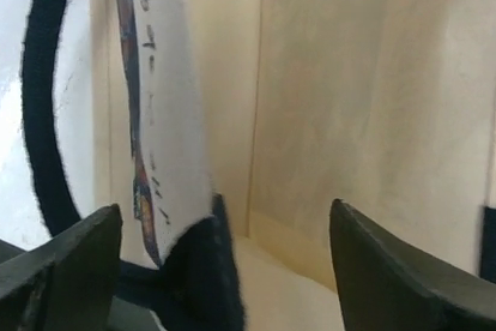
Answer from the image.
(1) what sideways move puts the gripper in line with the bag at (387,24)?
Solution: Right 89 millimeters.
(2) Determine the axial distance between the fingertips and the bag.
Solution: 139 millimeters.
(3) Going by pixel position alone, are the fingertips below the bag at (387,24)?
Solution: Yes.
